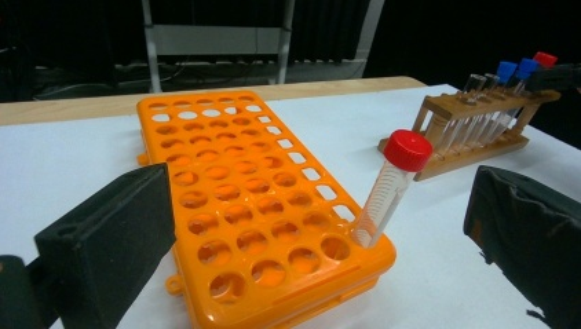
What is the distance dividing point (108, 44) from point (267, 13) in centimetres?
101.7

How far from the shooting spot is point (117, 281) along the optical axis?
0.208ft

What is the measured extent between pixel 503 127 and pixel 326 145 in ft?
0.78

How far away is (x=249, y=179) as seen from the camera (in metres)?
0.22

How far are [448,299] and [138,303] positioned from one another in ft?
0.70

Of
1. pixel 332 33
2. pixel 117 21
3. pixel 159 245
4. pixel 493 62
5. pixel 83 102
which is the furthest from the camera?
pixel 332 33

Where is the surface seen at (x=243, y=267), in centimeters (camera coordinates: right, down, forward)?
(-2.5, 5.5, 16.0)

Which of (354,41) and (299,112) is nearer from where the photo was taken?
(299,112)

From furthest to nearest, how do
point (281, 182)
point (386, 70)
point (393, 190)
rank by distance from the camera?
point (386, 70) → point (281, 182) → point (393, 190)

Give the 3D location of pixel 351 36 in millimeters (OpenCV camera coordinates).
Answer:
(520, -1088, 2524)

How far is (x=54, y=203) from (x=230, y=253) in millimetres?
169

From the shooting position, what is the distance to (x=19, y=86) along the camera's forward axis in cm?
134.7

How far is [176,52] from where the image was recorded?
158.8 cm

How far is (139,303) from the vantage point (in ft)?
0.60

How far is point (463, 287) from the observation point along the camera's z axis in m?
0.23

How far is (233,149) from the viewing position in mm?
250

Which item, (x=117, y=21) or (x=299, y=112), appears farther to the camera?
(x=117, y=21)

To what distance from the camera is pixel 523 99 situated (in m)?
0.35

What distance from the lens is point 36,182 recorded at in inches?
9.80

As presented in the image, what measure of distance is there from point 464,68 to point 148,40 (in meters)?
1.42

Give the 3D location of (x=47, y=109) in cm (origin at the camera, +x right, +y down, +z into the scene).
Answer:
(-30.3, -6.9, 36.7)

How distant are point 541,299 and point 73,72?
1.96m

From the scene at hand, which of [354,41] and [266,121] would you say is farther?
[354,41]
